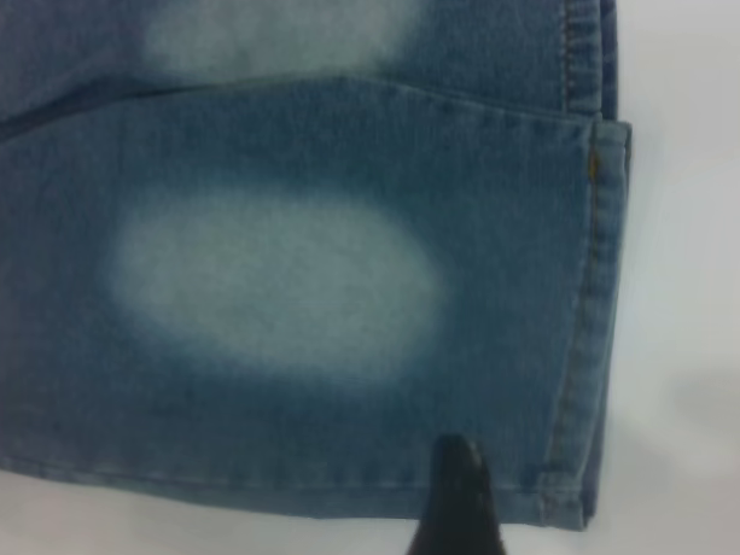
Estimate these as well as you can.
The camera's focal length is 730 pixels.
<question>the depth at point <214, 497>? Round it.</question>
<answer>40 cm.</answer>
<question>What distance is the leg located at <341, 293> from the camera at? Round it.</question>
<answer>40 cm.</answer>
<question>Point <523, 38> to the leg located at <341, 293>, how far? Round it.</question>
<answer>17 cm.</answer>
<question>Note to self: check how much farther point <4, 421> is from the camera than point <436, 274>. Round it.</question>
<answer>6 cm.</answer>
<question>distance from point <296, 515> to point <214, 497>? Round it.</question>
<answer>5 cm.</answer>
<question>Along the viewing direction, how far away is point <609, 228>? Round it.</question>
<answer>37 cm.</answer>
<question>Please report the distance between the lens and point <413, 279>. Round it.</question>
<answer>39 cm.</answer>
